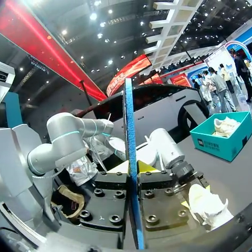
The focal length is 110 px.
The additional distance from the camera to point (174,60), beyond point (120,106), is 365 cm.
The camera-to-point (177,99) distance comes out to 261 cm.
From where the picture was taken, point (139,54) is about 592 cm away.
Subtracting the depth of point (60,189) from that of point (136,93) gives 111 cm.
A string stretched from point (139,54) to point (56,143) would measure 728 cm.
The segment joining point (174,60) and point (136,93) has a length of 622 cm.
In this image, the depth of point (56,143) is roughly 34 cm.
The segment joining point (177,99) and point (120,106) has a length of 150 cm.
